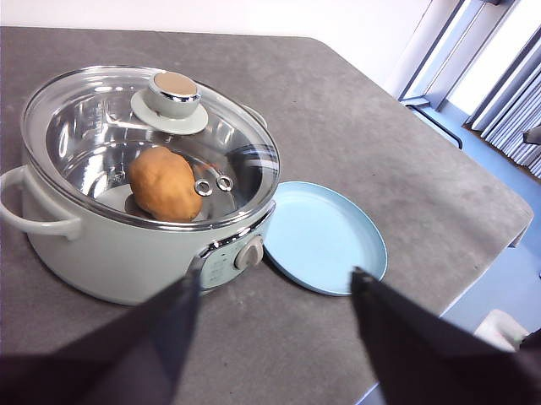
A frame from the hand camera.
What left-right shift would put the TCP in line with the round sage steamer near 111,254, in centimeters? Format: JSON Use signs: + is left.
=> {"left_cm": 13.5}
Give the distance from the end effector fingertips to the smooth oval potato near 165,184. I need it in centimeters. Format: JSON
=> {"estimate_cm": 27.6}
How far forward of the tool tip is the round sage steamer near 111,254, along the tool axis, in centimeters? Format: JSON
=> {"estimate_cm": 16.4}
